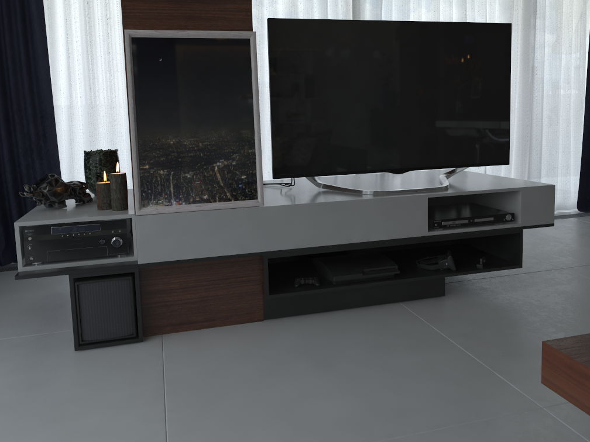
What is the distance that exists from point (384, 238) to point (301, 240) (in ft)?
1.23

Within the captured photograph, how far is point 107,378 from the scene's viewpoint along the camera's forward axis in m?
1.80

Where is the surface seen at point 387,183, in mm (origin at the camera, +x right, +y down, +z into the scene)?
(484, -198, 2692)

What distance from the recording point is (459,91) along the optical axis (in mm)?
2465

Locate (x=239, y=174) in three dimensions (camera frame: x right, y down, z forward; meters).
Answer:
(-0.22, -0.19, 2.07)

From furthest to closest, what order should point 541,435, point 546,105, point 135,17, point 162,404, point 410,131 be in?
point 546,105
point 410,131
point 135,17
point 162,404
point 541,435

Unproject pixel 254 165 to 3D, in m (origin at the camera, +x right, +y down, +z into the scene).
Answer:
(-0.16, -0.22, 2.08)

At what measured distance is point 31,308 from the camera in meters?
2.49

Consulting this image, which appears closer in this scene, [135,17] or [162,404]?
[162,404]

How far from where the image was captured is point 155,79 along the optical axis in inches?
76.2

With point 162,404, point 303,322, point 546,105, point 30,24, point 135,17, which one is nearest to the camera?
point 162,404

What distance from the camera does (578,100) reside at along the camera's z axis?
4.22 meters

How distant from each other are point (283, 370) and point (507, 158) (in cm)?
159

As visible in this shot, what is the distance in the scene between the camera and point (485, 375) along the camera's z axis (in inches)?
68.9

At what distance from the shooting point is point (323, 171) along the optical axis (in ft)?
7.73

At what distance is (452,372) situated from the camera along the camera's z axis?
5.81ft

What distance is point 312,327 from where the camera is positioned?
217cm

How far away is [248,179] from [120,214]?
1.69ft

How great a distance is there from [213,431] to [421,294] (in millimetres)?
1265

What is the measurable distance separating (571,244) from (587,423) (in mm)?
2139

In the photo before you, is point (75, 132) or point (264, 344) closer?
point (264, 344)

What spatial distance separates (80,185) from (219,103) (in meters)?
0.75

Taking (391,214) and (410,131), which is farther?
(410,131)
